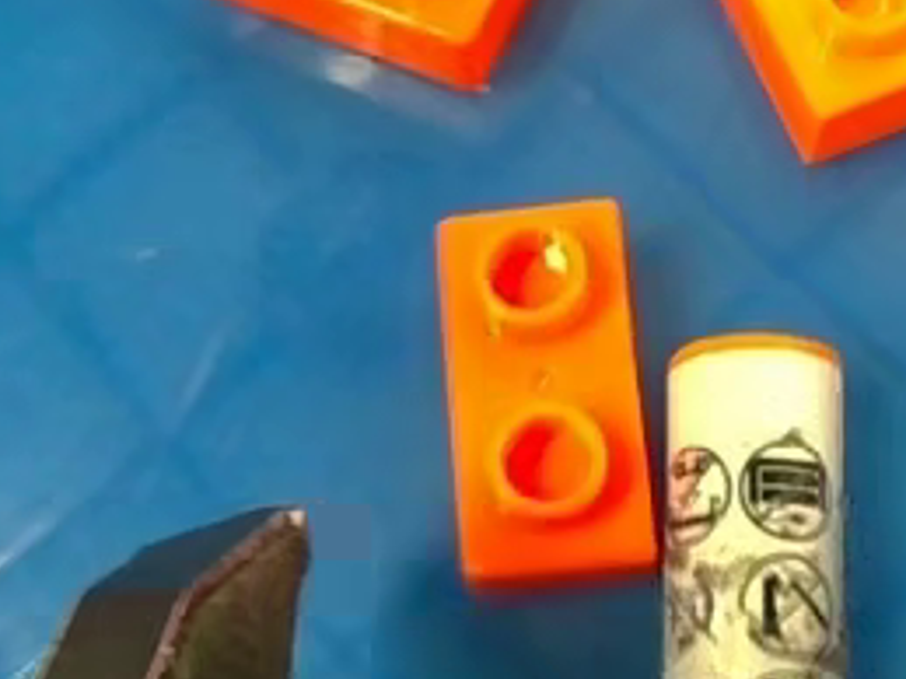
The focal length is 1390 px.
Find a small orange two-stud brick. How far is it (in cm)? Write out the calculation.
Pixel: (547, 390)
Opposite edges: (524, 209), (563, 582)
Apparent size = √((563 - 524)² + (582 - 209)²) = 375 px
Physical size ≈ 3.3 cm
Distance = focal length · physical size / apparent size = 1390 · 3.3 / 375 = 12.2 cm
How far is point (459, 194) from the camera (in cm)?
13.2
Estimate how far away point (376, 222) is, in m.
0.13
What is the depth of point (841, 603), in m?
0.11
